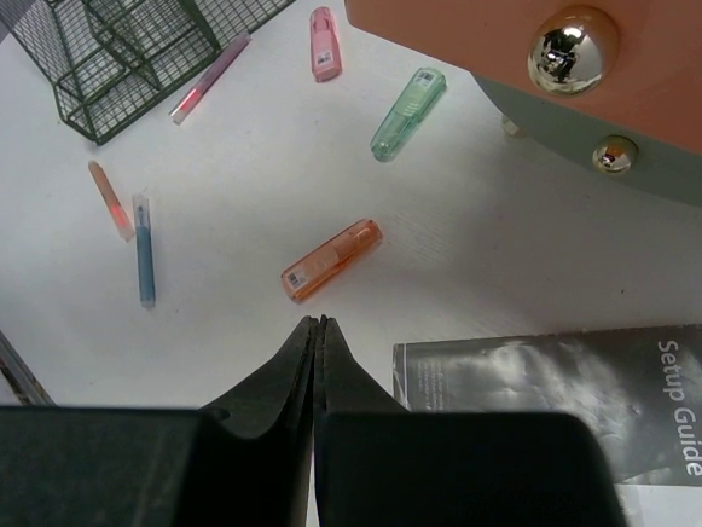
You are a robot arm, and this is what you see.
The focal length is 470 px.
(1) camera to the point at (373,407) distance pls
(Unit: millimetres) Don't use digits.
Solution: seventy-nine millimetres
(2) camera to the point at (377,255) distance pls
(Unit: millimetres) Don't use digits.
Solution: three hundred sixty millimetres
(3) camera to the point at (226,98) distance pls
(Unit: millimetres) Don't use digits.
Solution: four hundred seventy-nine millimetres
(4) camera to the point at (531,279) distance pls
(Unit: millimetres) Don't use digits.
Solution: three hundred sixteen millimetres
